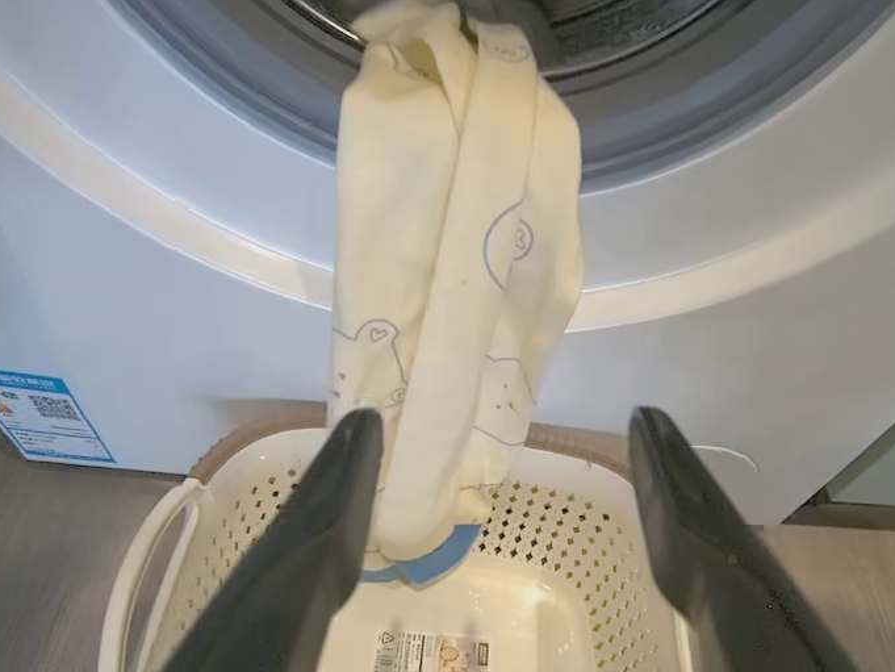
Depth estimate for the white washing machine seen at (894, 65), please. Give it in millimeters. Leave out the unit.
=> 247
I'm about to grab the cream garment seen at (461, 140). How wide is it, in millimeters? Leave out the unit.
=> 113
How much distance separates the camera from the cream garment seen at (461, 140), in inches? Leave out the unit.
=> 10.5
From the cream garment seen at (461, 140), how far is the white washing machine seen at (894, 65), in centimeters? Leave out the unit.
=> 17.5
